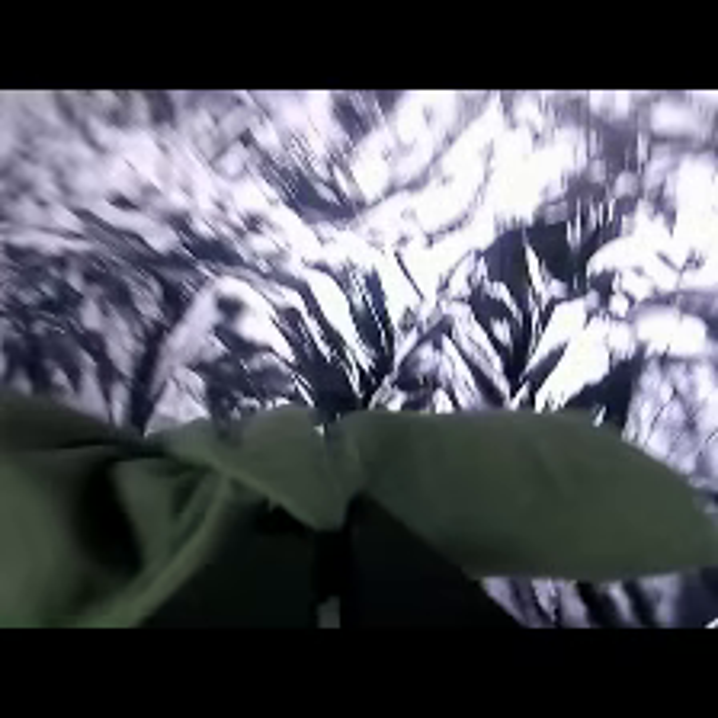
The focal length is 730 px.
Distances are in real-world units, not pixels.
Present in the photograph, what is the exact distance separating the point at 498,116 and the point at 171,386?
301mm

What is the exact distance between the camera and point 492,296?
1.590 feet

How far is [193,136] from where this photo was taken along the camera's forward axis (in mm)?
579

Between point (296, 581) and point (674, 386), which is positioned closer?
point (296, 581)

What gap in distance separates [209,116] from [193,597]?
540 mm

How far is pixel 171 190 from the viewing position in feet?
1.884

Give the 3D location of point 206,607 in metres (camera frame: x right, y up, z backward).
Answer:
(-0.015, -0.029, -0.102)

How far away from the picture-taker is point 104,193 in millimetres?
592

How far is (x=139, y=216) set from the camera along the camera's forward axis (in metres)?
0.578

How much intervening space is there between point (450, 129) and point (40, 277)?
1.116 ft

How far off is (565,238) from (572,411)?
4.52 inches

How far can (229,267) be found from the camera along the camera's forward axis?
547 mm

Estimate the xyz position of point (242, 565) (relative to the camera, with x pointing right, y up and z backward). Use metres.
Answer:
(-0.011, -0.026, -0.116)

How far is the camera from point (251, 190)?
0.554 m

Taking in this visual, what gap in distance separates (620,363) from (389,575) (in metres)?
0.385

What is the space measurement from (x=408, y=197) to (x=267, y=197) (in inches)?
4.18

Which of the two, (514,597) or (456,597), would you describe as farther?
(514,597)

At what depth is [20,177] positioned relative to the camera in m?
0.619

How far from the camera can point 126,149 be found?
594 millimetres

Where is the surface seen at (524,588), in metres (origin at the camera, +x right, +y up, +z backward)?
(0.129, -0.115, -0.447)

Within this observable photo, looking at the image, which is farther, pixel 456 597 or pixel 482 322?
pixel 482 322
